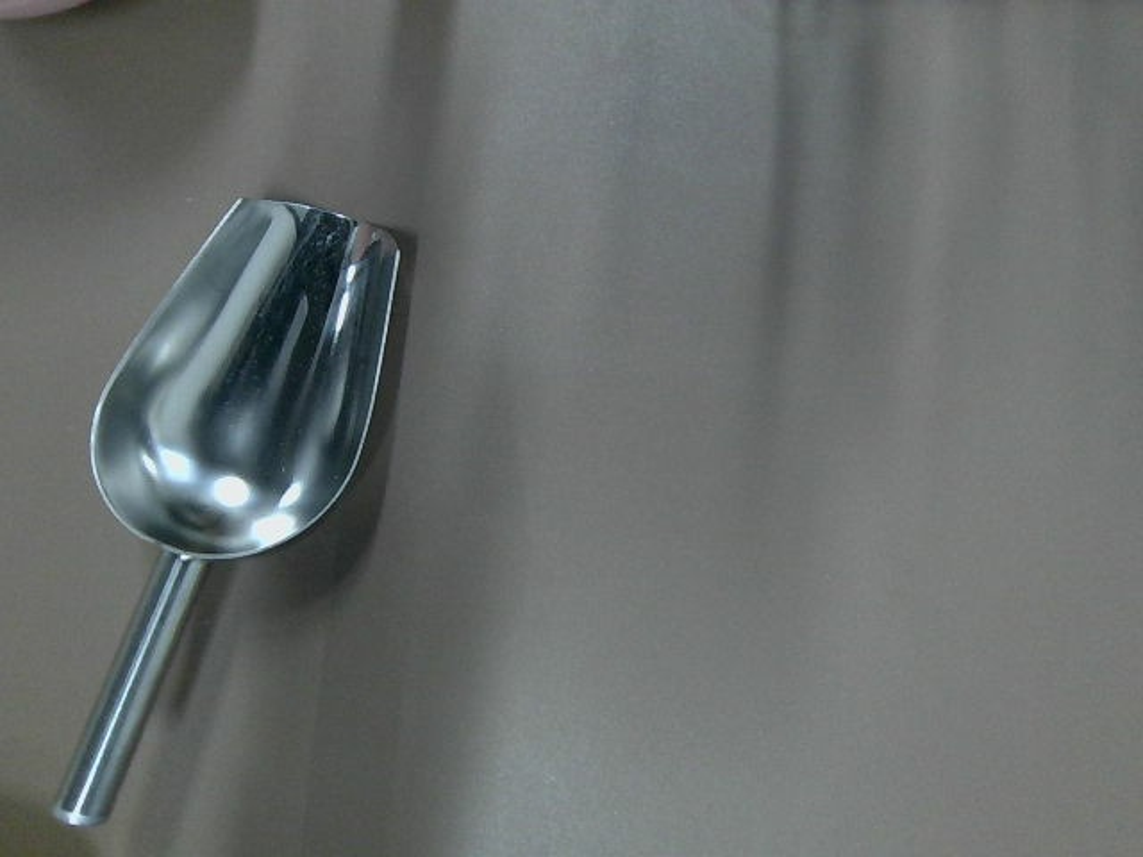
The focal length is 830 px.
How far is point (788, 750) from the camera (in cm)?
32.7
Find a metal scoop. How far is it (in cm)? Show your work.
Position in the image: (241, 395)
Opposite edges: (91, 430), (262, 552)
Apparent size = √((262 - 91)² + (552 - 430)²) = 210 px
Actual size ≈ 7.5 cm
Depth = focal length · actual size / apparent size = 830 · 7.5 / 210 = 29.6 cm
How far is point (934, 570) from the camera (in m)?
0.331
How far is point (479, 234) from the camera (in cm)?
34.4
